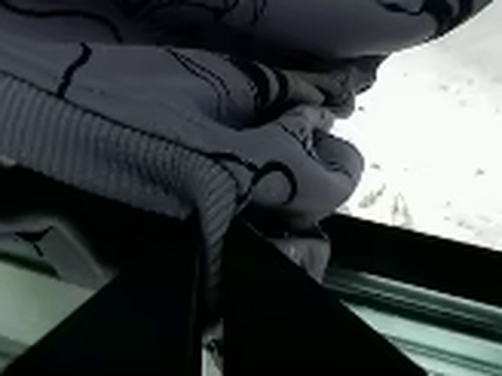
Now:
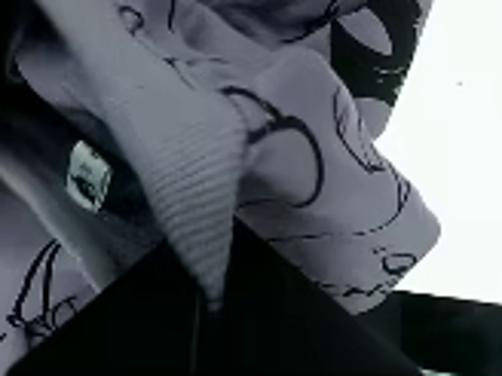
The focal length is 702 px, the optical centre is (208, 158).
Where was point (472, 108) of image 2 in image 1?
out of view
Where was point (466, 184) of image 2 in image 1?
out of view
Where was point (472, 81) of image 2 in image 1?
out of view
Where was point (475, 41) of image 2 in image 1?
out of view
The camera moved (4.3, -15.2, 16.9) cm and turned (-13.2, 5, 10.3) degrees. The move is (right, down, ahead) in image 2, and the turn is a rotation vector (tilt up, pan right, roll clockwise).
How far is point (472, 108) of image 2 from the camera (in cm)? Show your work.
In image 1: out of view, so can't triangulate
Depth ≈ 32.9 cm
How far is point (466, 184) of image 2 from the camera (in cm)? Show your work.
In image 1: out of view, so can't triangulate
Depth ≈ 33.6 cm
